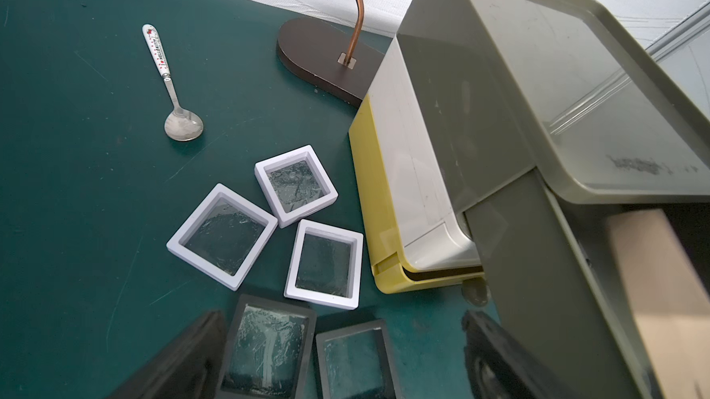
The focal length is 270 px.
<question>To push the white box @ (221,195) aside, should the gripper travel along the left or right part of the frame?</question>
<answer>left</answer>
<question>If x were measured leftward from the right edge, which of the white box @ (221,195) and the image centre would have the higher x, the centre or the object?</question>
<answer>the object</answer>
